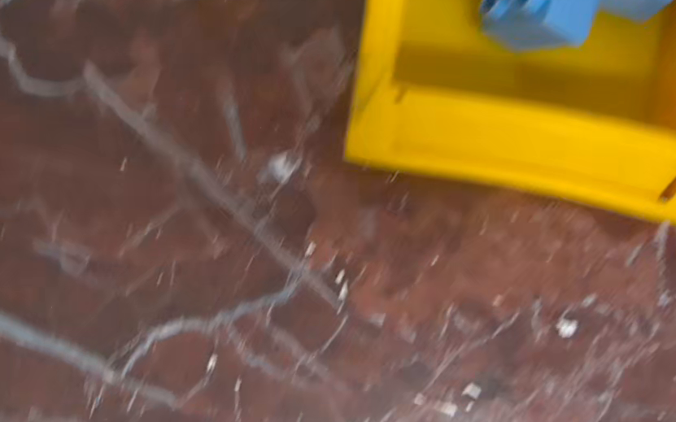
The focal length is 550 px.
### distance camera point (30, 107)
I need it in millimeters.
Around 218 millimeters.

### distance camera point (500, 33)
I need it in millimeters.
Around 213 millimeters.

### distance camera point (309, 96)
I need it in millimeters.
Around 222 millimeters.

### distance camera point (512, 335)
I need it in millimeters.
Around 219 millimeters.

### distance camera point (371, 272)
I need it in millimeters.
Around 218 millimeters.

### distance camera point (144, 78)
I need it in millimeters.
Around 220 millimeters.

